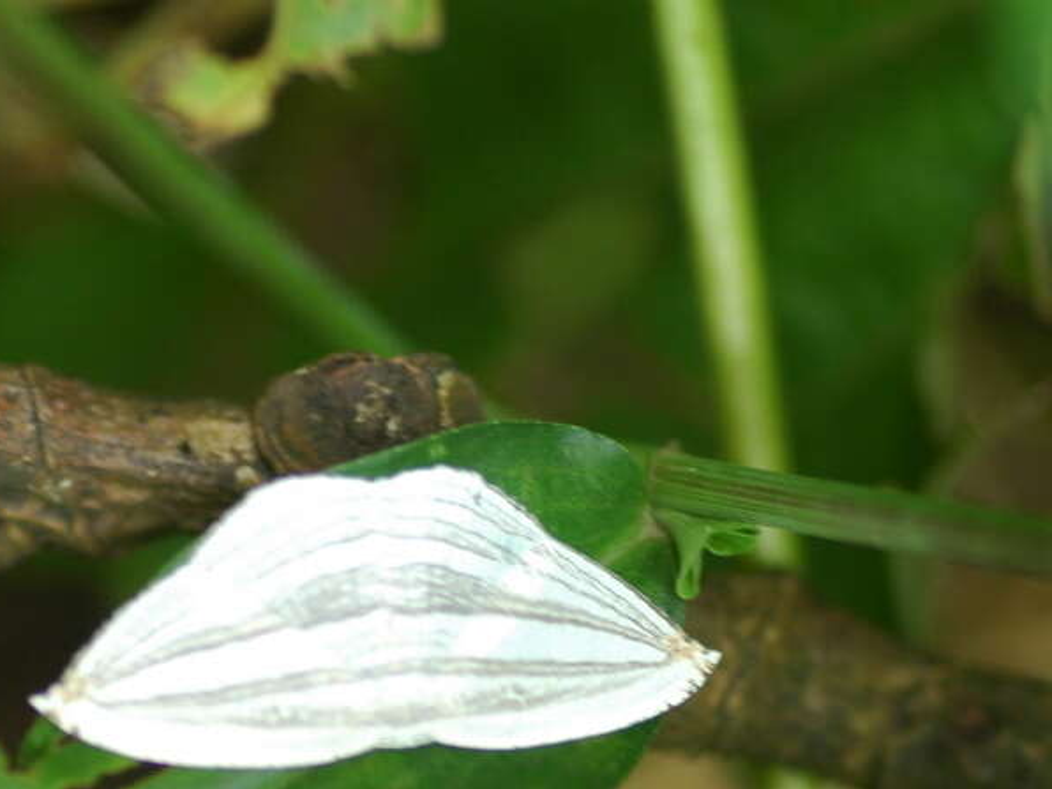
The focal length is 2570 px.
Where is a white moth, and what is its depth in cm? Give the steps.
Location: (371, 636)
Edge pixels: (32, 699), (710, 652)
Apparent size = sqrt((710 - 32)^2 + (699 - 652)^2) = 680 px
Actual size: about 3.2 cm
Distance = focal length * actual size / apparent size = 2570 * 3.2 / 680 = 12.1 cm
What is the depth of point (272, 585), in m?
0.120
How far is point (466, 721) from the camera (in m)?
0.122
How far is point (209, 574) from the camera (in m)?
0.120
